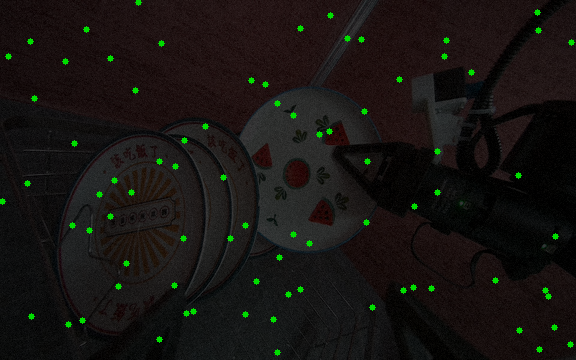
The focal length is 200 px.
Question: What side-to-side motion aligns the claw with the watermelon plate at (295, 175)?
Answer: 17 mm right

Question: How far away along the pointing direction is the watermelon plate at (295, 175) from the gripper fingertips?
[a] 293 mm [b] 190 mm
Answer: [b] 190 mm

